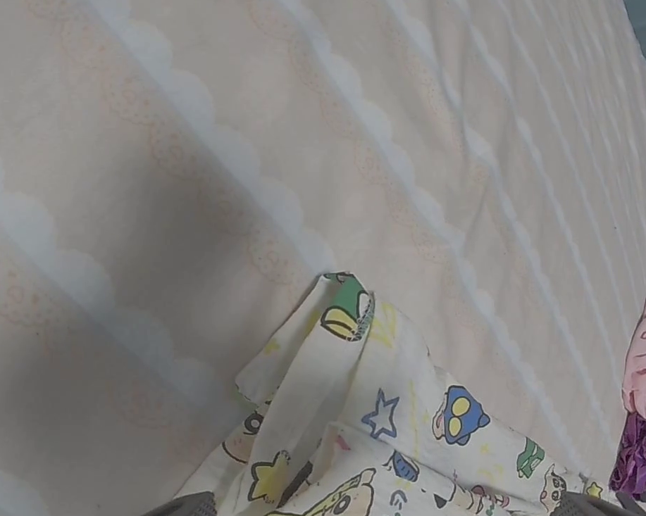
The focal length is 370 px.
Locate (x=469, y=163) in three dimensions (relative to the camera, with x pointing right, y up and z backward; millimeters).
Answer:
(97, 67, -236)

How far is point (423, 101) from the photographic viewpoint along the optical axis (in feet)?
0.714

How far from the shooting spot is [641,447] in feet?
1.340

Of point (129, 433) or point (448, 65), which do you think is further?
point (448, 65)

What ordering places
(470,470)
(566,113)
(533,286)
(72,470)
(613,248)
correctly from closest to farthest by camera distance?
(72,470), (470,470), (533,286), (566,113), (613,248)

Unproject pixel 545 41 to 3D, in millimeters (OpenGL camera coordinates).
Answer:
(232, 253, -336)

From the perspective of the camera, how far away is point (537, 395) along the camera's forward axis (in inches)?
10.56

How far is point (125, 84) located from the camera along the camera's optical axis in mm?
133

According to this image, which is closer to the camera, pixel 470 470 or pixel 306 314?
pixel 306 314

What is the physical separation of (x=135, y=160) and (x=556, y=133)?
371 millimetres

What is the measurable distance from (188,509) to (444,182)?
0.694 feet

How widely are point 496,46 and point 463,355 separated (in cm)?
26.0

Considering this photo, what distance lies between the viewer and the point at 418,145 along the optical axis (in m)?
0.211

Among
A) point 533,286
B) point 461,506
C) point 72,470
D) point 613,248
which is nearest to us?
point 72,470

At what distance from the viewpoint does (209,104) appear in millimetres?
151

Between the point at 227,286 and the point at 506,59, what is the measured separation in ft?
0.990

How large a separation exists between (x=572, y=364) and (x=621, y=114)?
479 mm

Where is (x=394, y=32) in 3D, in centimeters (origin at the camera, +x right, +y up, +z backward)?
(3.9, 14.2, -21.1)

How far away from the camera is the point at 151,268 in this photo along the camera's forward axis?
0.134 metres

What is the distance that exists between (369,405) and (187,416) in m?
0.073

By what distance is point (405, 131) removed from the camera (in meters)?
0.207

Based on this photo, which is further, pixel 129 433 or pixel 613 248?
pixel 613 248

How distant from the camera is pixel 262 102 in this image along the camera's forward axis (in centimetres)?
16.3
